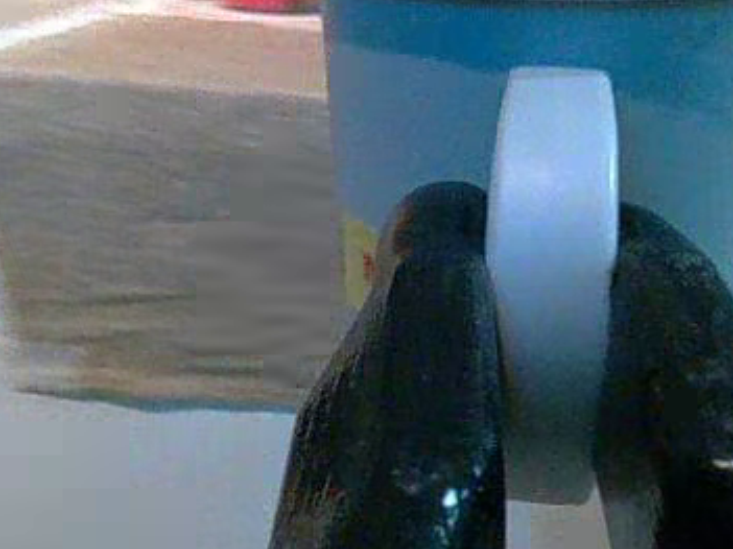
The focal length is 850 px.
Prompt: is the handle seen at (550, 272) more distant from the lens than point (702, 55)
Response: no

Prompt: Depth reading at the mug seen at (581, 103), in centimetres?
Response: 8.6 centimeters

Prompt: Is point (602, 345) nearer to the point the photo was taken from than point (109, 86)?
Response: yes

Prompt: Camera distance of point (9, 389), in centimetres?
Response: 56.6 centimeters

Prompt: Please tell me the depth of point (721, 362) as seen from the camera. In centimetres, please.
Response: 6.3 centimeters

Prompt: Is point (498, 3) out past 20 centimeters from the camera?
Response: no

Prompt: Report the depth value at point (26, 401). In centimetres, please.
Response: 56.8 centimeters

